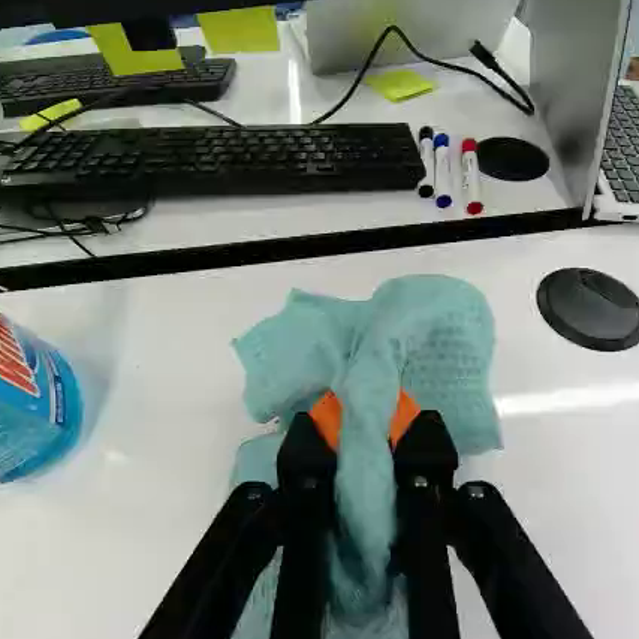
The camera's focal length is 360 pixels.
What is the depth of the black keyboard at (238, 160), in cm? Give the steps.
Physical size ≈ 43.1 cm
Endpoints: (6, 165), (419, 157)
Size in pixels = √((419 − 6)² + (165 − 157)²) = 413 px
Depth = focal length × physical size / size in pixels = 360 × 43.1 / 413 = 37.6 cm
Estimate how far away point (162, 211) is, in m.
0.374
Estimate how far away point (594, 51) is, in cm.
27.5
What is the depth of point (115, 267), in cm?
33.6
